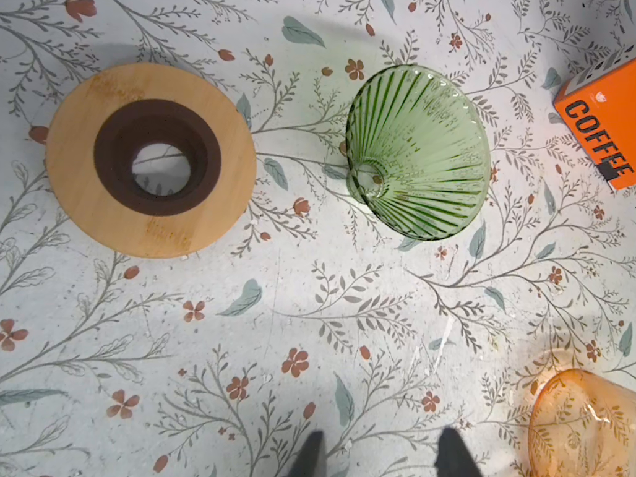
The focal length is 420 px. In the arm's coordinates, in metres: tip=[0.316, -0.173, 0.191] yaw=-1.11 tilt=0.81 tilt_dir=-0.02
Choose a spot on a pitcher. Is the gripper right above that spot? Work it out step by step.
Pitcher: pixel (613, 446)
Where the gripper would land: (244, 374)
Gap right in the picture ≈ 0.254 m
Gap up in the picture ≈ -0.056 m
Picture right, in the arm's axes = (cos(yaw), sin(yaw)) = (cos(-1.11), sin(-1.11)) = (0.445, -0.896)
Picture up, in the arm's axes = (-sin(yaw), cos(yaw)) = (0.896, 0.445)
Move = gap right × picture right + gap up × picture up = 0.254 × (0.445, -0.896) + (-0.056) × (0.896, 0.445) = (0.063, -0.253) m
Goal = tip + move = (0.316, -0.173) + (0.063, -0.253) = (0.379, -0.426) m
Length of the move = √(0.063² + (-0.253)²) = 0.261 m
Lined up (within 0.02 m)? 0.261 ≥ 0.02, so no
